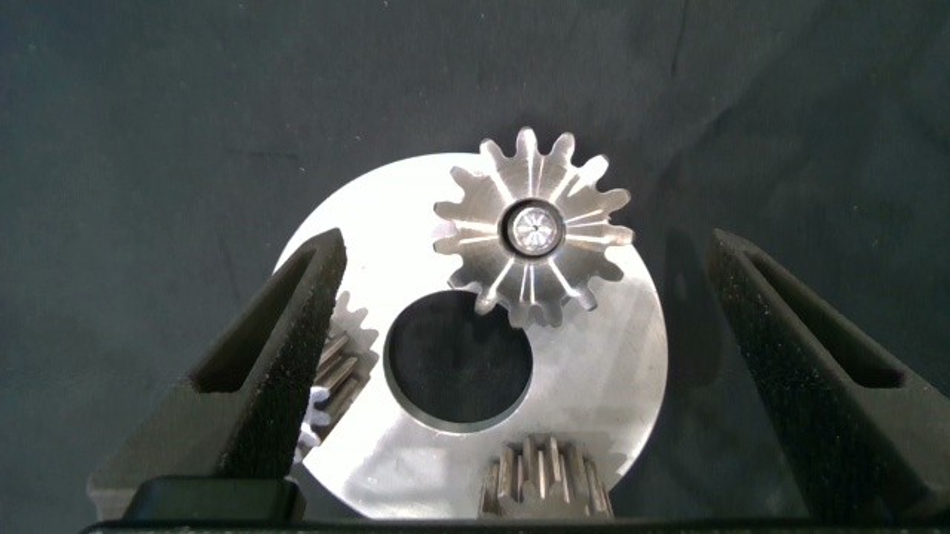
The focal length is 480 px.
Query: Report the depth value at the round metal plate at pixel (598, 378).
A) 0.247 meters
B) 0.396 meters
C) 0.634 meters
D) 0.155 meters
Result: D
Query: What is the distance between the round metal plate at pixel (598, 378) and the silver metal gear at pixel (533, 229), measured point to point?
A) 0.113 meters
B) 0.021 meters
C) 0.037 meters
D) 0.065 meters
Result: D
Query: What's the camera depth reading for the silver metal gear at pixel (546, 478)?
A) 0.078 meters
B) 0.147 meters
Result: B
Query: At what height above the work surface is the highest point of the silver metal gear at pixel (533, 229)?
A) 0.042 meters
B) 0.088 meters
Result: A
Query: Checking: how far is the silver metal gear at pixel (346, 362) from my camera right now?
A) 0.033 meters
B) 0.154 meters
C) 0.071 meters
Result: B
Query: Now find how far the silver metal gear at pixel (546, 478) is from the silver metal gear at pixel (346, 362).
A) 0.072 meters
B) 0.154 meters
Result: A
